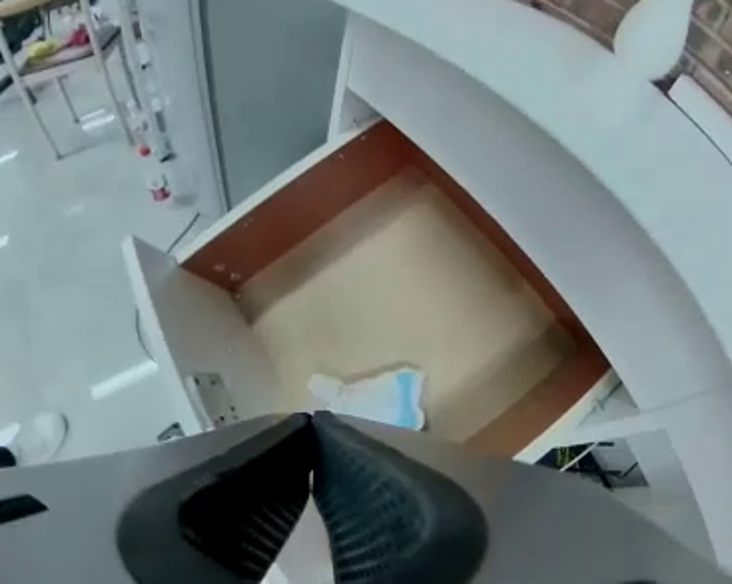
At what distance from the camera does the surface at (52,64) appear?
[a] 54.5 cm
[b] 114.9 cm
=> [a] 54.5 cm
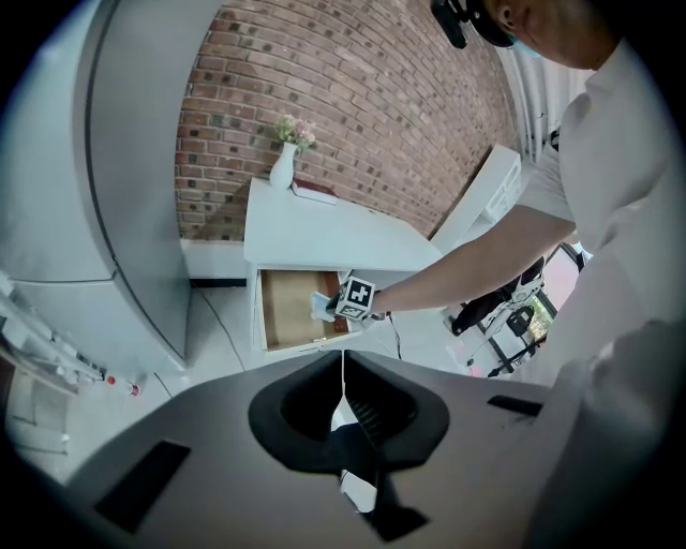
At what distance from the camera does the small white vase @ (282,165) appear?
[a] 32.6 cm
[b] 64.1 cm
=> [b] 64.1 cm
